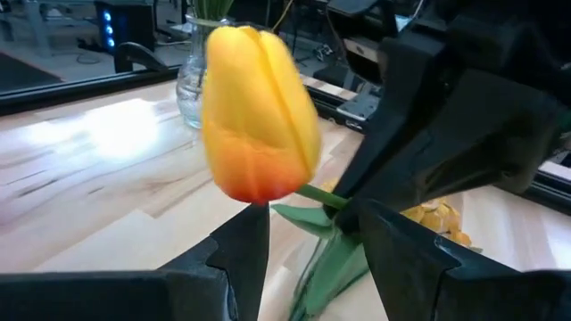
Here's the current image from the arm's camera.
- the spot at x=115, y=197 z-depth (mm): 256
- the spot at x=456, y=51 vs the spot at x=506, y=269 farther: spot at x=456, y=51
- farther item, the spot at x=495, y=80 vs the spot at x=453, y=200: spot at x=453, y=200
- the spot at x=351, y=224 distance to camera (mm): 118
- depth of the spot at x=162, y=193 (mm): 271
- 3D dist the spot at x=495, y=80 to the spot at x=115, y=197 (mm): 281
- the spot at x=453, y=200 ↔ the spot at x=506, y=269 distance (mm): 334
